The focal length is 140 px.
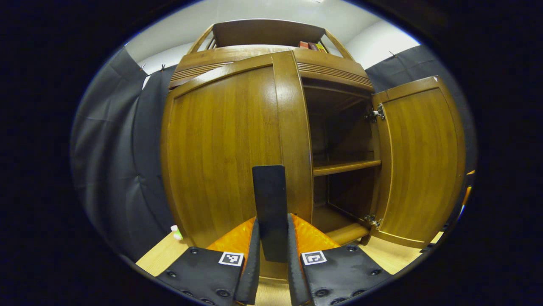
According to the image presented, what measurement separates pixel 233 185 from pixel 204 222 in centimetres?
11.2

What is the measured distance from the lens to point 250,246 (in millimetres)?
79

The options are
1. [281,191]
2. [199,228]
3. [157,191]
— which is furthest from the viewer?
[157,191]

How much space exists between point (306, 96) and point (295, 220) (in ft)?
1.193

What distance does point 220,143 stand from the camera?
18.4 cm

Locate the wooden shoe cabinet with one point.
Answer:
(254, 55)

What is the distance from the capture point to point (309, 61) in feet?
0.891

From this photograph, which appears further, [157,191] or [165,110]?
[157,191]

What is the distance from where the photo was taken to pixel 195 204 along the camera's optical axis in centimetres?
19.6

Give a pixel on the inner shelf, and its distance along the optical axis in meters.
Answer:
(345, 167), 0.273 meters

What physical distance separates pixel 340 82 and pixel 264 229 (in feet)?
1.275

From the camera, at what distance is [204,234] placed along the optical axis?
19.7 cm

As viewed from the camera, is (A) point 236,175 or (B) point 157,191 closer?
(A) point 236,175

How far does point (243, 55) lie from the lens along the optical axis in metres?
0.250

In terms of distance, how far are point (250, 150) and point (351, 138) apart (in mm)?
421

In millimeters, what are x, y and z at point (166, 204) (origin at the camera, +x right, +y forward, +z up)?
(-718, 681, -391)

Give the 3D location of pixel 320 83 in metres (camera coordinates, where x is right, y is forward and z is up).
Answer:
(0.127, 0.280, 0.205)

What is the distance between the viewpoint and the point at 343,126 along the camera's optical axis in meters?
0.472

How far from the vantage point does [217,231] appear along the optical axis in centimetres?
18.8

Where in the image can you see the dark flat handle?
[269, 191]
